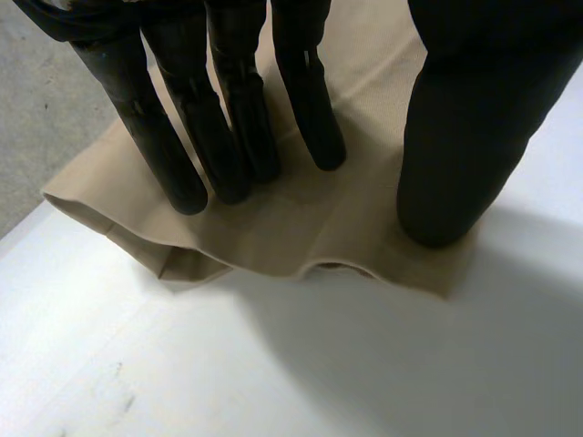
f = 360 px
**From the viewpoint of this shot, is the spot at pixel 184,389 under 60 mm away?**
No

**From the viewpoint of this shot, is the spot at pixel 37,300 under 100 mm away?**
No

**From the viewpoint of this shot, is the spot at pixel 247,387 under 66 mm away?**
No

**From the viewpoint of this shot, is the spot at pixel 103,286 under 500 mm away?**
Yes

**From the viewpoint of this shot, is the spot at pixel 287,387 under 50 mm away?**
No

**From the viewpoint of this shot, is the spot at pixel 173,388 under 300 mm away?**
Yes

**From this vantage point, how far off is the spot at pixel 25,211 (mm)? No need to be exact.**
602 mm

